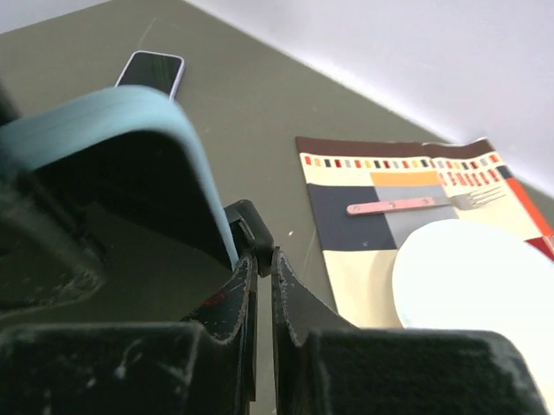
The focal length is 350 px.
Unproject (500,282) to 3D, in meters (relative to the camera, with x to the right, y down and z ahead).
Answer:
(0.232, 0.078, 0.355)

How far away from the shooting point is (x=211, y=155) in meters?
0.425

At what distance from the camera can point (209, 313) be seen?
82mm

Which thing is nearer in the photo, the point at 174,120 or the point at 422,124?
the point at 174,120

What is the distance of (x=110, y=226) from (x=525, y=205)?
0.521m

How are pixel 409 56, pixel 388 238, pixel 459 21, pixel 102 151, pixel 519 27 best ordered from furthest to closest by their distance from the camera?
pixel 409 56 > pixel 459 21 > pixel 519 27 > pixel 388 238 > pixel 102 151

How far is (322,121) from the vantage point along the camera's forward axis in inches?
19.79

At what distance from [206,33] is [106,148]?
1.997ft

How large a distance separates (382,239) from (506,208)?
19.2cm

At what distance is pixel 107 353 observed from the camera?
3.3cm

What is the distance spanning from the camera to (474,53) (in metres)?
0.468

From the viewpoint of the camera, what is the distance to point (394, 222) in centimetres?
40.8

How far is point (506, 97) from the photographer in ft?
1.565

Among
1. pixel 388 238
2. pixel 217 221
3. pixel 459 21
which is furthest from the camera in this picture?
pixel 459 21

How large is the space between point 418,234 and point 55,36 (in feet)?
1.899

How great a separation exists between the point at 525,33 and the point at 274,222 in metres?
0.390

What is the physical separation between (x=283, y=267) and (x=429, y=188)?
1.282ft

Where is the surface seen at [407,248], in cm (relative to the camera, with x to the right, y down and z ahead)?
(12.9, 4.0, 34.1)

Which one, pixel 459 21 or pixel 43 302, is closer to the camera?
pixel 43 302

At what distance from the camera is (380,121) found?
20.73 inches

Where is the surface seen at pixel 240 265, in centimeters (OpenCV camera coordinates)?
(-1.3, 2.0, 12.1)

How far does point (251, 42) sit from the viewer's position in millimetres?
601

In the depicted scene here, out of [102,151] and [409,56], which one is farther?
[409,56]
